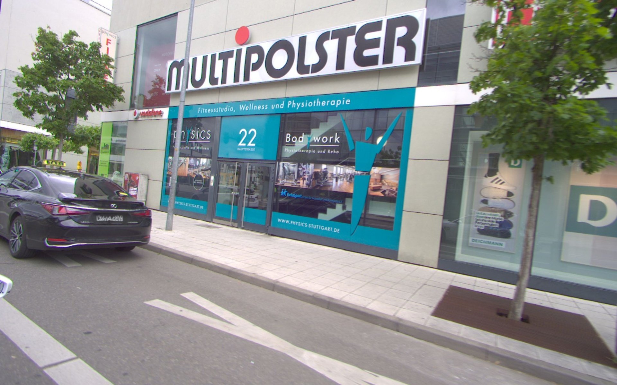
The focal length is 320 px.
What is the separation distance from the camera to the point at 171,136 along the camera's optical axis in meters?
12.8

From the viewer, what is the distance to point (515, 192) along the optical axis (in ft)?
23.7

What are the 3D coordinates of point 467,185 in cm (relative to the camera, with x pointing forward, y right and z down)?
(778, 386, -37)

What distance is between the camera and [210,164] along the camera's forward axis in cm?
1155

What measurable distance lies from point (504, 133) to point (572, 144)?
0.80 meters

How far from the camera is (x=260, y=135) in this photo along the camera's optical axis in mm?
10339

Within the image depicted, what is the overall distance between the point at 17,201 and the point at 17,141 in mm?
27103

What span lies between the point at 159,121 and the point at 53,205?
9.41 m

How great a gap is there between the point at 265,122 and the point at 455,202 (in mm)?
6135

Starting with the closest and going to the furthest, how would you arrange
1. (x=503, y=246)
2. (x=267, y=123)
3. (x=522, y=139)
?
(x=522, y=139), (x=503, y=246), (x=267, y=123)

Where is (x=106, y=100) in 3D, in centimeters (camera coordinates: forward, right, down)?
(1260, -810, -384)

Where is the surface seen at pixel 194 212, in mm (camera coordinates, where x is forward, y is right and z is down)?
(11873, -4322, 403)

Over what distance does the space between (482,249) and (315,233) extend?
4341 mm

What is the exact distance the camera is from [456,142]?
24.0ft

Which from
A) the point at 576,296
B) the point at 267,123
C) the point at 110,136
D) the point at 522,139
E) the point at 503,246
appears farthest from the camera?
the point at 110,136

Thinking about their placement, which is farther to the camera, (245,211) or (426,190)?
(245,211)

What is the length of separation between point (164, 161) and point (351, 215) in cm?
812

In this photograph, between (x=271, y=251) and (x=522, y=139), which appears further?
(x=271, y=251)

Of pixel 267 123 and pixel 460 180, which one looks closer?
pixel 460 180

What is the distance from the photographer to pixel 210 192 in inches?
451

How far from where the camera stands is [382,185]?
320 inches

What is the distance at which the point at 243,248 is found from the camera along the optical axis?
24.9 ft

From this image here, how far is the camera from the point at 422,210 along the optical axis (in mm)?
7561
